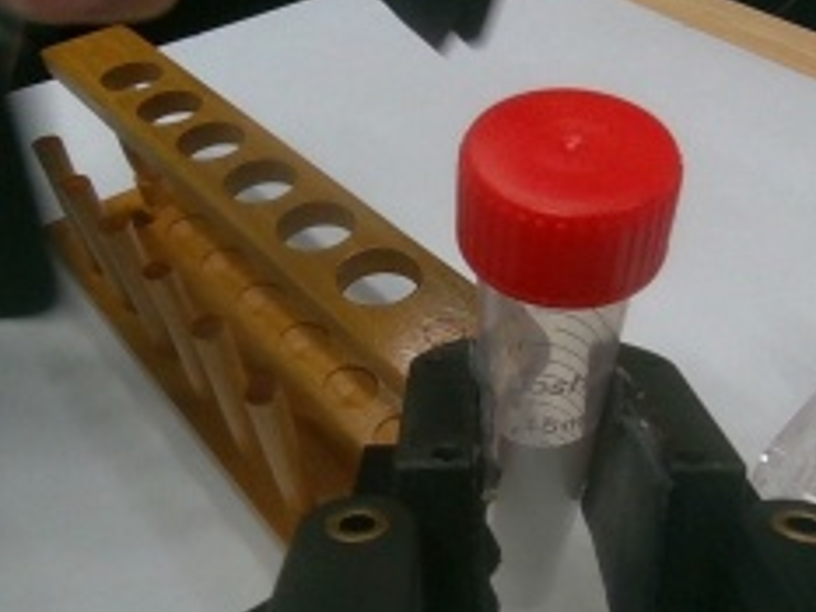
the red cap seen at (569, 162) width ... 1.6 cm
